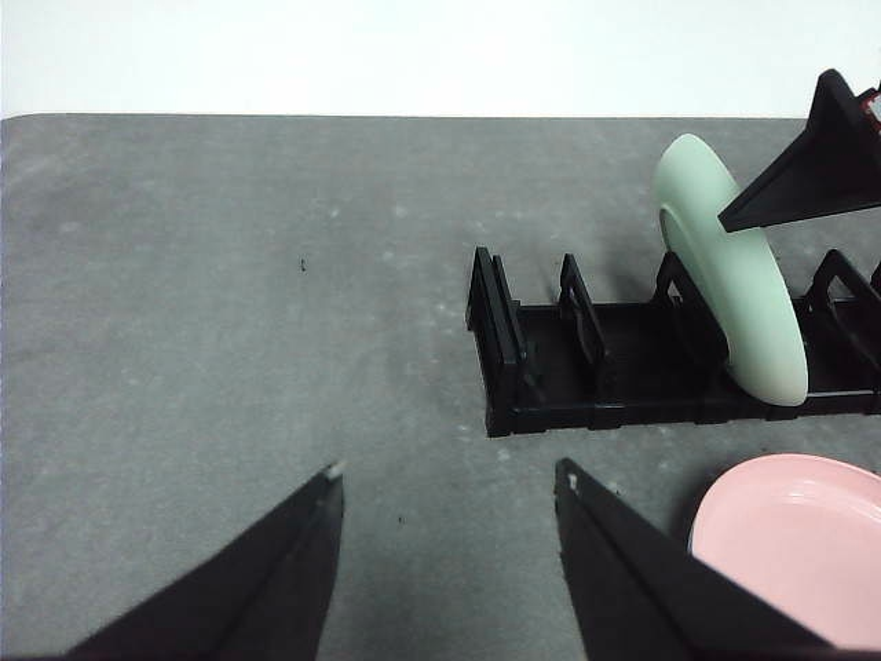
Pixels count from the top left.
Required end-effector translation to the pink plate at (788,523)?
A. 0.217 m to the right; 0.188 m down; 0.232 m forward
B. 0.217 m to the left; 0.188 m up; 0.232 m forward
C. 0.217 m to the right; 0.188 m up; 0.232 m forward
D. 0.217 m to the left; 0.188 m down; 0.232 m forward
A.
